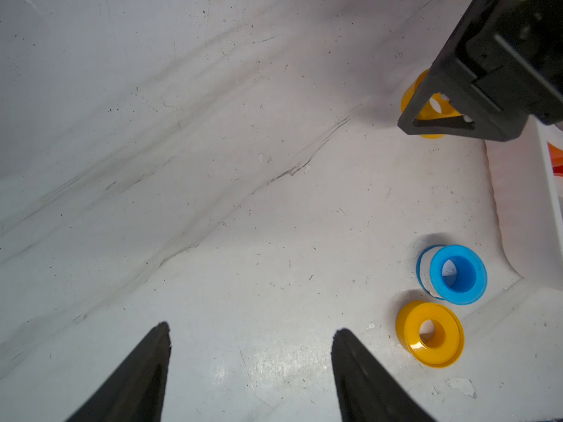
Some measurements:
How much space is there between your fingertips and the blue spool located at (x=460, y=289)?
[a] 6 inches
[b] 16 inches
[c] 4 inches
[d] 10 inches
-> d
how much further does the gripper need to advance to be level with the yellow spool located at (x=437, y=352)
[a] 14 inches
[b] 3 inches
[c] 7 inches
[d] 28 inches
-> b
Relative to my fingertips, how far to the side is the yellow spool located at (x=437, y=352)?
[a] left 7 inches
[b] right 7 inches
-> b
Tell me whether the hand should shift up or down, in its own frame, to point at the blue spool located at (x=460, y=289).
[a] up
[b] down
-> b
